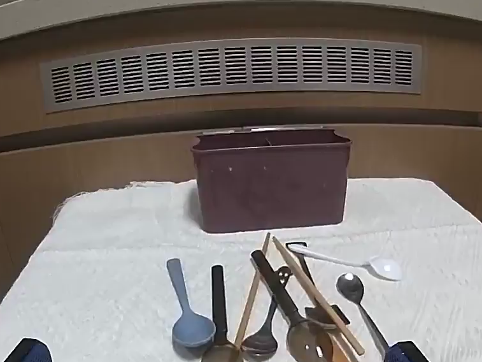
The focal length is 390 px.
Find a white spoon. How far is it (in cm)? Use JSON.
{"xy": [379, 267], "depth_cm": 37.3}
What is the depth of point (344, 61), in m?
0.52
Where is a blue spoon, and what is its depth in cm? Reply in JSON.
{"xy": [195, 330], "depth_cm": 30.2}
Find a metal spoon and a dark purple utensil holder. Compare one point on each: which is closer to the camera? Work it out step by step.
Metal spoon: pixel (308, 341), depth ≈ 29.9 cm
Dark purple utensil holder: pixel (283, 178), depth ≈ 44.5 cm
Depths: 29.9 < 44.5
Answer: metal spoon
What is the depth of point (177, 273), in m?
0.40
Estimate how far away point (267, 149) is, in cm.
42.9
